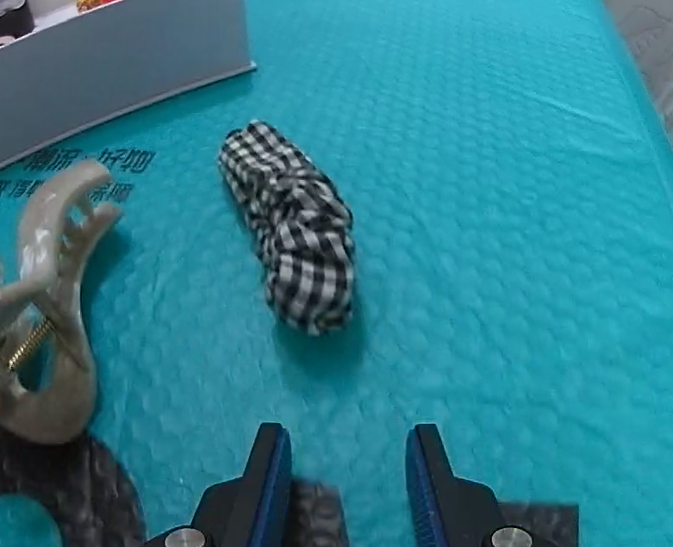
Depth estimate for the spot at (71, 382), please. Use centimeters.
13.1 cm.

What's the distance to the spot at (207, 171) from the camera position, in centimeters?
20.4 cm.

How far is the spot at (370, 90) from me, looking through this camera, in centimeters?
23.6 cm.

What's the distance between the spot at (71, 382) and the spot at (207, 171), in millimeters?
103 mm.

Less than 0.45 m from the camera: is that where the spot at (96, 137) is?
Yes.

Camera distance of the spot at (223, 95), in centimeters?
24.3 cm.

